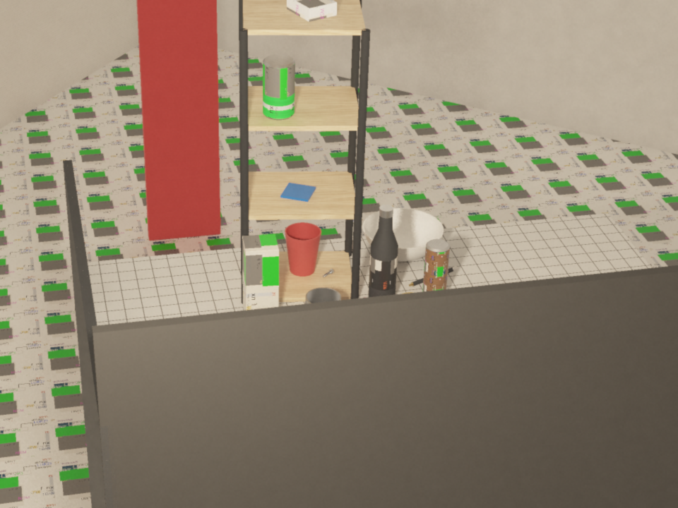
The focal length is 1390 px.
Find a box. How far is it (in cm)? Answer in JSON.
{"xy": [260, 271], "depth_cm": 288.5}
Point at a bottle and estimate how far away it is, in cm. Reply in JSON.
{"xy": [383, 256], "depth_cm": 298.8}
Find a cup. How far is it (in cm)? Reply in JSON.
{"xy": [302, 248], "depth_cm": 307.7}
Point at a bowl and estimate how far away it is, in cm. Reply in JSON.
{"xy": [407, 231], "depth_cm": 330.1}
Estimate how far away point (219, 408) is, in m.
2.288
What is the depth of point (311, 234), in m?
3.137
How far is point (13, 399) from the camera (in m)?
4.251
